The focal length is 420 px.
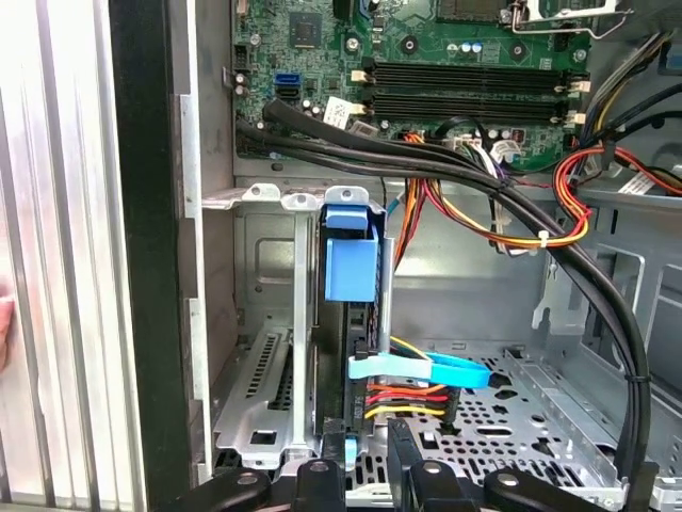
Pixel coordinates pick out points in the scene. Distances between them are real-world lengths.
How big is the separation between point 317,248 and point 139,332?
0.256 ft

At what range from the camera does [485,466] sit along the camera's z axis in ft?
0.703

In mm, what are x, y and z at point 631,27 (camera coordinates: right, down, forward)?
(188, -150, 270)

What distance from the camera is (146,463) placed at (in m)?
0.175

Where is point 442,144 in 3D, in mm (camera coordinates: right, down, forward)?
(70, -80, 291)

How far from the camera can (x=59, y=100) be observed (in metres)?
0.308

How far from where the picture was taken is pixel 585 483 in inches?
7.95

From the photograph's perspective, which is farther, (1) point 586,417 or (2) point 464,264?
(2) point 464,264

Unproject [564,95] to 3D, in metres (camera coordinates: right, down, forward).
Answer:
(0.154, -0.114, 0.288)

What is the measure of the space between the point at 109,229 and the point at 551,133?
34.2cm

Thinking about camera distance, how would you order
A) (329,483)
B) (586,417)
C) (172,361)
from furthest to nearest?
(586,417) → (172,361) → (329,483)

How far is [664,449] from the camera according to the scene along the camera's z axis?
0.215 m

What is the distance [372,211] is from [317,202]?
24 millimetres

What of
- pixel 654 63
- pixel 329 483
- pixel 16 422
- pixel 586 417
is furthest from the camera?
pixel 16 422

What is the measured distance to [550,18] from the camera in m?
0.273

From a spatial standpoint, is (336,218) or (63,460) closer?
(336,218)

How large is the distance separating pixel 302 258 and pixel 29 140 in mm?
272

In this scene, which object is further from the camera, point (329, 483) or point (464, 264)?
point (464, 264)

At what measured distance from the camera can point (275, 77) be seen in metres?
0.285

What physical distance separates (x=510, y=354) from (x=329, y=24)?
0.281 metres

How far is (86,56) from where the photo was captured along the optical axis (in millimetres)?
302

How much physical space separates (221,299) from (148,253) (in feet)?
0.433

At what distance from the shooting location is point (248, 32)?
0.282 meters
